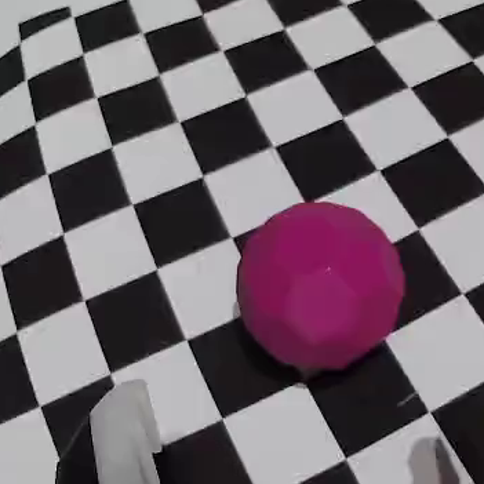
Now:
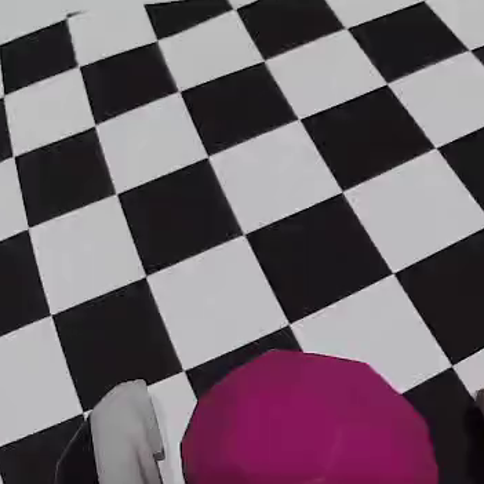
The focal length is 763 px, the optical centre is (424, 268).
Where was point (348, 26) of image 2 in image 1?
[346, 4]
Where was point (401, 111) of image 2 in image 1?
[385, 62]
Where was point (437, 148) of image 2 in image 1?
[411, 87]
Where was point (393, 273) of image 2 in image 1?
[379, 170]
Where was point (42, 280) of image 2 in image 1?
[123, 182]
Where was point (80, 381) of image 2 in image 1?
[154, 247]
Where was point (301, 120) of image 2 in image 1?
[314, 70]
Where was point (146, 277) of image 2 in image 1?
[203, 177]
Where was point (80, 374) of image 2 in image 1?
[154, 243]
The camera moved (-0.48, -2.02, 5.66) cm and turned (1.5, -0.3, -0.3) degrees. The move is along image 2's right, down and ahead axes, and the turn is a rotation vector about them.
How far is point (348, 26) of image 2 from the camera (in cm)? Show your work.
Same point in image 1: (346, 4)
Lens distortion: too large to triangulate
Depth by eye ≈ 16.2 cm
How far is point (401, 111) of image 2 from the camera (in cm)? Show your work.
Same point in image 1: (385, 62)
Lens distortion: too large to triangulate
Depth by eye ≈ 14.8 cm
